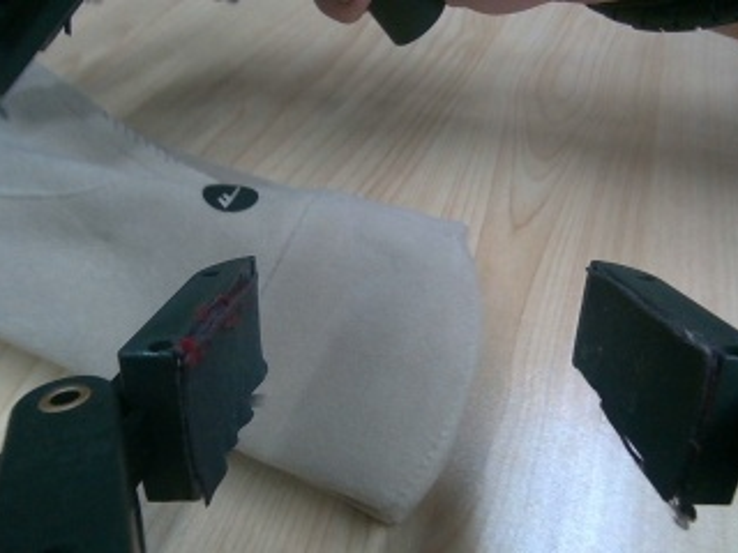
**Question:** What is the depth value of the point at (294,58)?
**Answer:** About 25.0 cm

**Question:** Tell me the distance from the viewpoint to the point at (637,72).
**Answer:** About 26.2 cm

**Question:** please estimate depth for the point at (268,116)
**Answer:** About 21.9 cm

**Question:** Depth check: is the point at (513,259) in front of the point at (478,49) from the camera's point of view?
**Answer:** Yep

